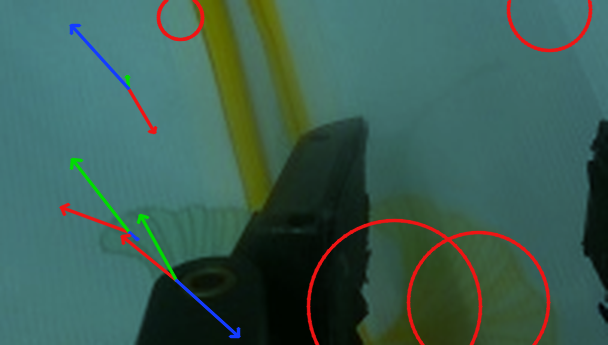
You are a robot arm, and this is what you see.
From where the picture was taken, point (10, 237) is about 0.154 m away.
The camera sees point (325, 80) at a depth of 0.158 m.
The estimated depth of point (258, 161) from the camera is 0.153 m.
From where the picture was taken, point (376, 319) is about 0.145 m away.
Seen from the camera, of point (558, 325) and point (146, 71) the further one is point (146, 71).
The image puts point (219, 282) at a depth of 0.077 m.
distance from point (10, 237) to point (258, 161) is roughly 0.055 m
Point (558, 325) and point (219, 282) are 0.093 m apart.
